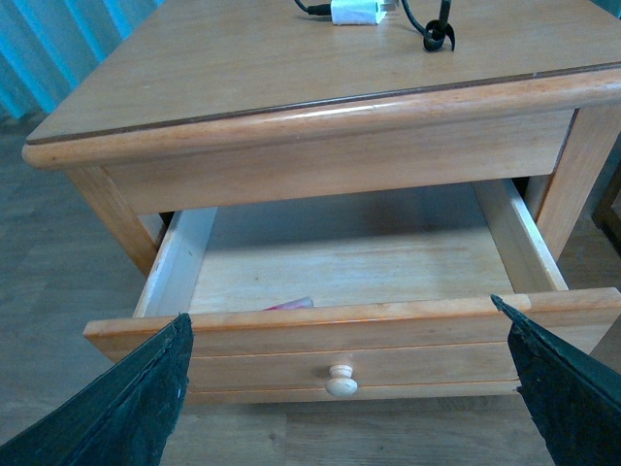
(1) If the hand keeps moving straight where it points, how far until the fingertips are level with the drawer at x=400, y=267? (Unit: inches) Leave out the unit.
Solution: 10.7
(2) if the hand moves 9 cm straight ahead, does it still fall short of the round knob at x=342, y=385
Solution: yep
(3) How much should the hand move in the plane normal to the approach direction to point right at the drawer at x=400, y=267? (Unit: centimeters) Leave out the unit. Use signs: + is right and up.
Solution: (8.8, -16.8)
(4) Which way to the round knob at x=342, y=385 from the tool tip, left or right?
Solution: right
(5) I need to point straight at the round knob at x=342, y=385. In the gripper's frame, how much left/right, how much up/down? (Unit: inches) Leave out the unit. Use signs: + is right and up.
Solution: (0.6, -6.9)
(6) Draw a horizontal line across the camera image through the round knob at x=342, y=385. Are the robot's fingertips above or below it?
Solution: above
